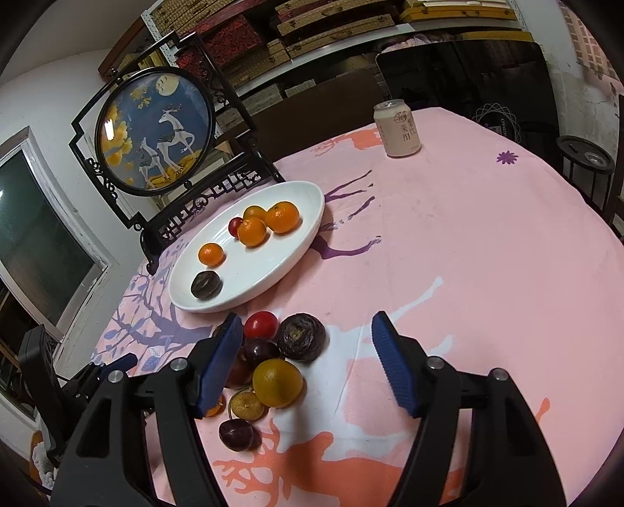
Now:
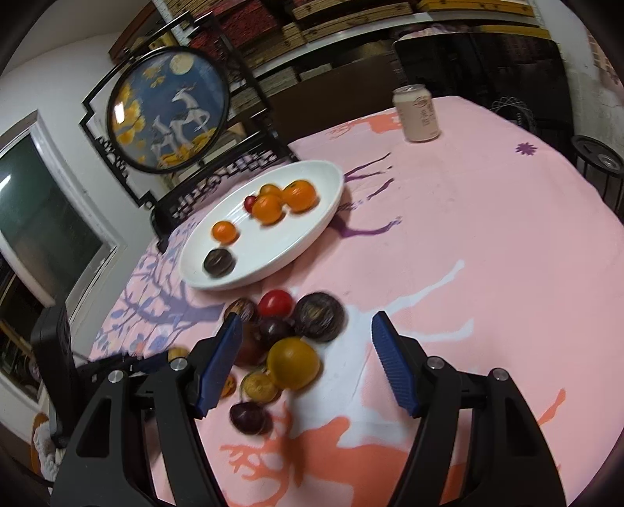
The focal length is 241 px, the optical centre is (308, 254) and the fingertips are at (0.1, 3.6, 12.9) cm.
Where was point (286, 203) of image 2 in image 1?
[269, 226]
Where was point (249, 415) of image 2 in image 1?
[238, 431]
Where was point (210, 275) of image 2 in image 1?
[198, 297]
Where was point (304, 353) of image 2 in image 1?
[289, 372]
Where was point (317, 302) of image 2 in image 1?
[299, 323]
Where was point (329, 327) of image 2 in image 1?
[310, 347]
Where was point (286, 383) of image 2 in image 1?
[273, 401]
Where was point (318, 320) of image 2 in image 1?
[299, 341]
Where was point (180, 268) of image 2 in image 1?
[169, 291]
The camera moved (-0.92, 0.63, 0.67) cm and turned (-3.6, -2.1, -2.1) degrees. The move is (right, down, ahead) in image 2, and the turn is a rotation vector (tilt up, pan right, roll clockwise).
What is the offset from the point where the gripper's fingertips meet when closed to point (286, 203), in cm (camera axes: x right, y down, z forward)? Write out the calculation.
Match in image 1: (269, 226)
Lens distortion: small
Without the rotation = (269, 226) rotated by (3.6, 2.1, 2.1) degrees = (279, 209)
Shift in x = 279 - 286 = -7 px, too small to triangulate
Estimated depth ≈ 30.6 cm
Right of the camera ≈ -2.8 cm
Down from the camera ≈ -6.7 cm
From the fingertips = (right, down, depth) - fingertips = (-2.8, -6.7, 30.6) - (0.1, 3.6, 12.9) = (-2.9, -10.3, 17.7) cm
Would the fingertips close on that exact spot? no
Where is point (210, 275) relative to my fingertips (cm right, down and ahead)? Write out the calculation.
Match in image 1: (198, 297)
Lens distortion: small
Without the rotation = (198, 297) rotated by (3.6, 2.1, 2.1) degrees = (208, 277)
Shift in x = 208 - 210 = -2 px, too small to triangulate
Estimated depth ≈ 27.9 cm
Right of the camera ≈ -12.1 cm
Down from the camera ≈ 2.5 cm
From the fingertips = (right, down, depth) - fingertips = (-12.1, 2.5, 27.9) - (0.1, 3.6, 12.9) = (-12.2, -1.1, 15.0) cm
Would the fingertips close on that exact spot? no
